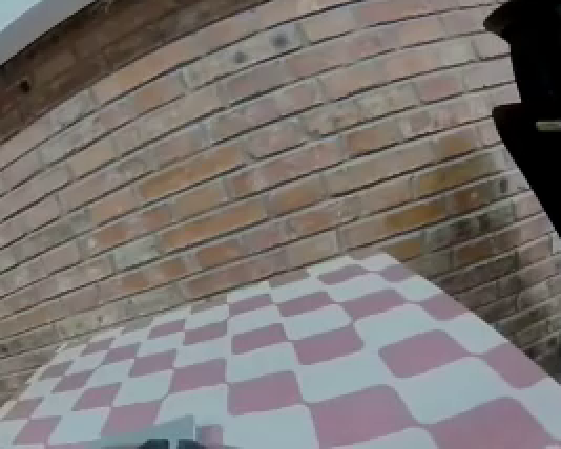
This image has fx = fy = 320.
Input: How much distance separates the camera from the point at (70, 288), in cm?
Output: 63.2 cm
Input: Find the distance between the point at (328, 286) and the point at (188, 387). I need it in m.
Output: 0.304 m
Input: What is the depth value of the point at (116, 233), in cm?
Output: 62.9 cm
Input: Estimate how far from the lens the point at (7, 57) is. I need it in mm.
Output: 485 mm
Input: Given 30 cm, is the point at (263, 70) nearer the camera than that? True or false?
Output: False
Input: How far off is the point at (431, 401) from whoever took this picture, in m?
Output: 0.269 m
